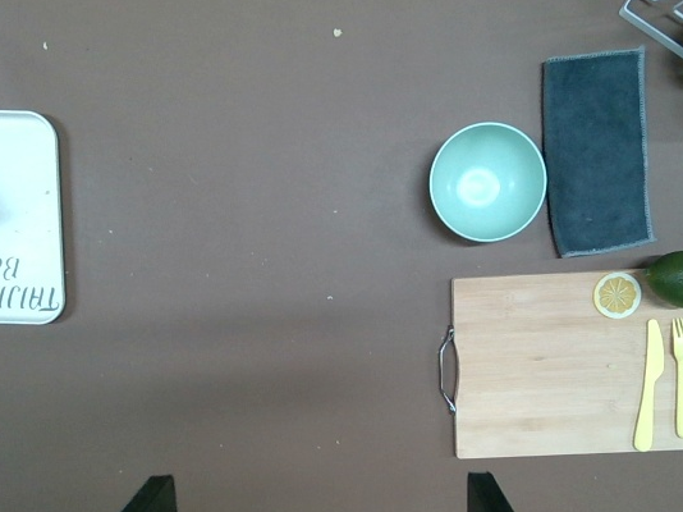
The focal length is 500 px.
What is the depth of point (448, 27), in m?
0.591
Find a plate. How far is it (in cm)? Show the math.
Position in the image: (1, 174)
Edge pixels: (4, 111), (4, 323)
Size in the image = 323 - 111 = 212 px
Actual size ≈ 26.5 cm
Distance = focal length × actual size / size in the image = 500 × 26.5 / 212 = 62.5 cm
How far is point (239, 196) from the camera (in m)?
0.618
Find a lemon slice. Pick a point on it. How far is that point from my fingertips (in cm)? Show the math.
Where the fingertips would meet: pixel (323, 481), depth ≈ 16.4 cm
Lemon slice: pixel (618, 293), depth ≈ 61.5 cm
Forward = object depth - fingertip depth = 61.5 - 16.4 = 45.1 cm
Right of the fingertips ≈ 33.9 cm
Down from the fingertips ≈ -7.0 cm
Straight-line distance = √(forward² + right² + down²) = √(45.1² + 33.9² + (-7.0)²) = 56.9 cm
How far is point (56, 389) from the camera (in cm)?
65.0
